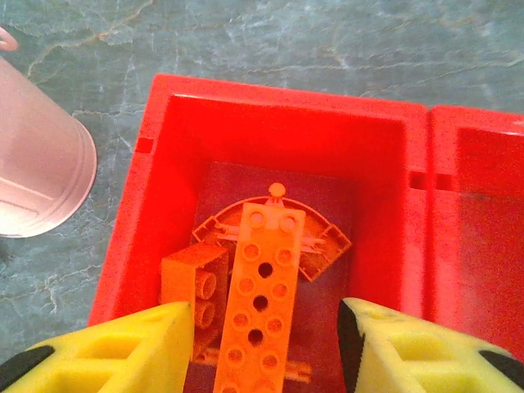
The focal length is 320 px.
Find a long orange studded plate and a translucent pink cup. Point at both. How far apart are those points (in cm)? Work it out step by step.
Long orange studded plate: at (260, 286), depth: about 15.6 cm
Translucent pink cup: at (37, 156), depth: about 16.3 cm
Offset across the image: about 13.1 cm
Depth offset = 16.3 - 15.6 = 0.7 cm
Straight-line distance = sqrt(offset across the image^2 + depth offset^2) = sqrt(13.1^2 + 0.7^2) = 13.1 cm
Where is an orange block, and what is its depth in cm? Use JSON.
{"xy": [192, 282], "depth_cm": 14.8}
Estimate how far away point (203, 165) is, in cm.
20.3
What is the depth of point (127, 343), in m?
0.071
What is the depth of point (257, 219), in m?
0.160
